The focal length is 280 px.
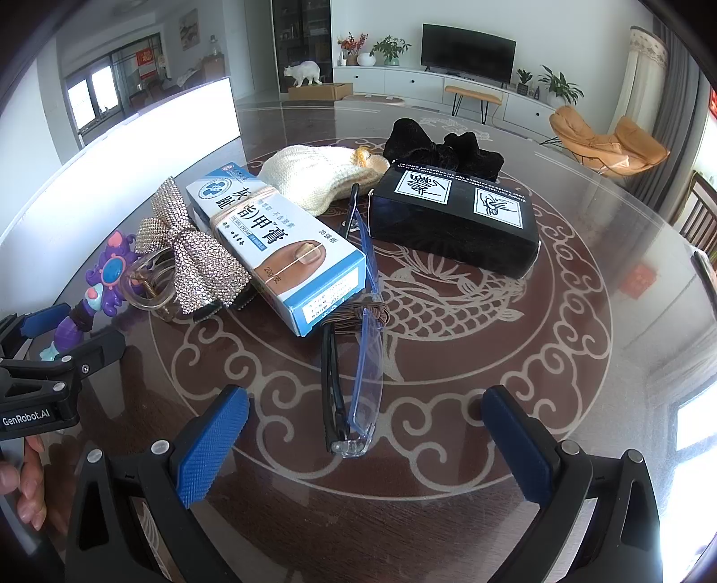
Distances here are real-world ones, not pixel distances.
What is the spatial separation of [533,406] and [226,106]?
1.490 ft

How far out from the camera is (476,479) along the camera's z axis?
91mm

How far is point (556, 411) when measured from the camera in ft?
0.344

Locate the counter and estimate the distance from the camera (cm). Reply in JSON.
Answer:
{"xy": [560, 341], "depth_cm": 12.8}

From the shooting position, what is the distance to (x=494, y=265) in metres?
0.152

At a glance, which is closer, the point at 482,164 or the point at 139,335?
the point at 139,335

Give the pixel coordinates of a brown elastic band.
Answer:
(358, 311)

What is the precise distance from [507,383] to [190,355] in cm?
16.0

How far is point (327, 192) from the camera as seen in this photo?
17.3 centimetres

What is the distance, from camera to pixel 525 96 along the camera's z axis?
1.560 meters

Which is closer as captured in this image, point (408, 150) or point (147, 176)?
point (408, 150)

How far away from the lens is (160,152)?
0.218 m

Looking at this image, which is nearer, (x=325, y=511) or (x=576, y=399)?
(x=325, y=511)

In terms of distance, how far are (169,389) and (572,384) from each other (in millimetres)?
212

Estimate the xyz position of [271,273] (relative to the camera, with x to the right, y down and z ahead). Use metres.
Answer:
(-0.038, -0.014, 0.108)

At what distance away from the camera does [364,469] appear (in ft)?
0.315

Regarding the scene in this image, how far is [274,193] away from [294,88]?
10.087 feet

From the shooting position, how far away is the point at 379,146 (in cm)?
26.9

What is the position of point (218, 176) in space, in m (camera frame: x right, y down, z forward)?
(-0.099, -0.089, 0.154)
